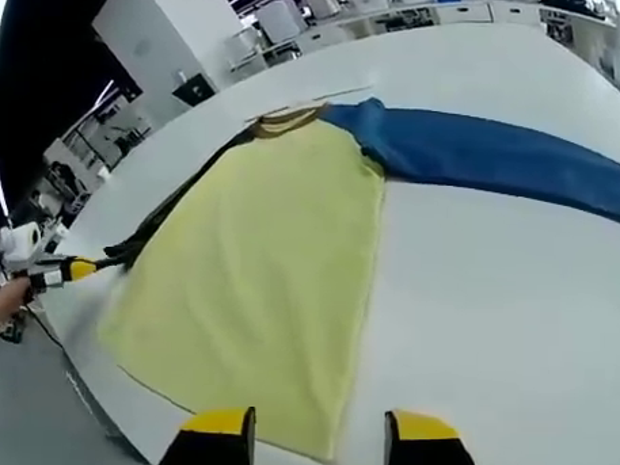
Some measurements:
Prompt: If I'm looking through this camera, how far away is the spot at <449, 103>?
A) 16.3cm
B) 30.0cm
C) 8.9cm
D) 4.8cm
Response: B)

Prompt: If I'm looking through this camera, how far away is the spot at <385, 279>?
A) 30.1cm
B) 17.7cm
C) 10.4cm
D) 51.3cm
Response: B)

Prompt: If I'm looking through this camera, how far away is the spot at <356, 406>?
A) 12.9cm
B) 7.3cm
Response: A)

Prompt: If I'm looking through this camera, how far away is the spot at <137, 250>?
A) 5.1cm
B) 19.7cm
C) 10.0cm
D) 38.6cm
Response: D)

Prompt: If I'm looking through this camera, how far away is the spot at <399, 285>?
A) 17.0cm
B) 27.5cm
C) 10.5cm
D) 6.5cm
Response: A)

Prompt: If I'm looking through this camera, how far away is the spot at <364, 349>?
A) 15.0cm
B) 10.7cm
Response: A)

